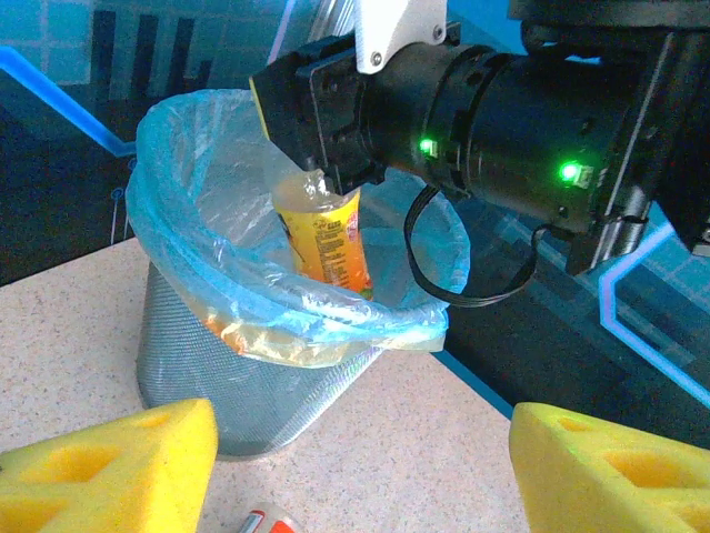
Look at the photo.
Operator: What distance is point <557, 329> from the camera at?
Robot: I'd say 61.6 centimeters.
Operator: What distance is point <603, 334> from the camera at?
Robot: I'd say 58.6 centimeters.
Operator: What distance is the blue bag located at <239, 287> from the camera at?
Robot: I'd say 24.7 centimeters.
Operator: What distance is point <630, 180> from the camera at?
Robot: I'd say 14.1 centimeters.
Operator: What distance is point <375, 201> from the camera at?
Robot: I'd say 46.0 centimeters.
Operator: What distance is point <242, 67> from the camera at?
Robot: I'd say 53.8 centimeters.
